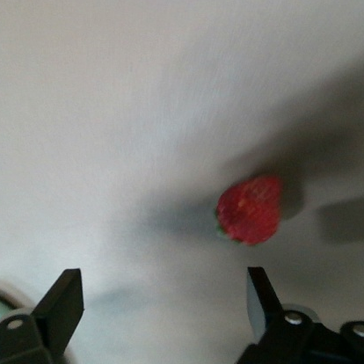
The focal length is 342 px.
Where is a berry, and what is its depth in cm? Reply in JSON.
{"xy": [250, 209], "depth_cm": 15.6}
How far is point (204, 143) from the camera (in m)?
0.184
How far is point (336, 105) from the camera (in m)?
0.141
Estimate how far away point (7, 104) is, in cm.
26.5
